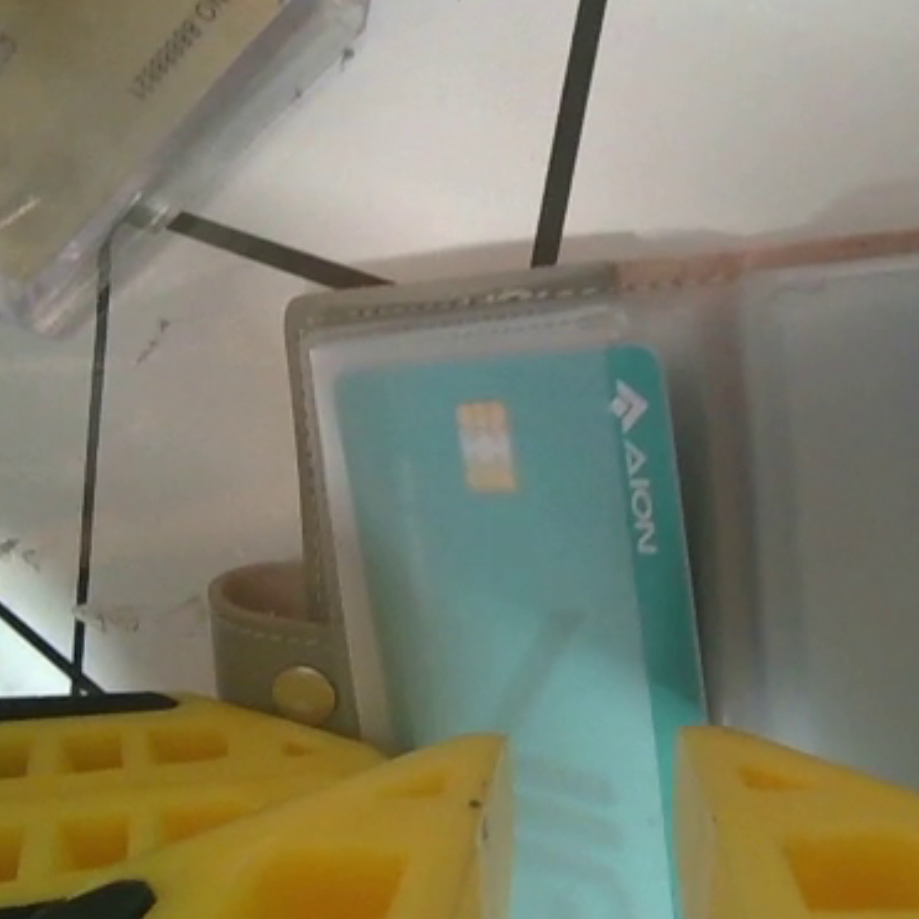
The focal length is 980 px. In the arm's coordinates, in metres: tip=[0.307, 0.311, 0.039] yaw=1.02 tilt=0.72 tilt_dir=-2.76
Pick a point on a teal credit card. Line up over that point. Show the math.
Teal credit card: at (513, 476)
Going straight down, the gripper lands at: (684, 723)
Gap right in the picture ≈ -0.021 m
Gap up in the picture ≈ 0.026 m
Picture right, in the arm's axes = (cos(yaw), sin(yaw)) = (cos(1.02), sin(1.02)) = (0.523, 0.852)
Picture up, in the arm's axes = (-sin(yaw), cos(yaw)) = (-0.852, 0.523)
Move = gap right · picture right + gap up · picture up = -0.021 · (0.523, 0.852) + 0.026 · (-0.852, 0.523) = (-0.033, -0.004) m
New position = tip + move = (0.307, 0.311) + (-0.033, -0.004) = (0.274, 0.307) m
Distance to move = √((-0.033)² + (-0.004)²) = 0.033 m
Lined up already (within 0.02 m)? 0.033 ≥ 0.02, so no
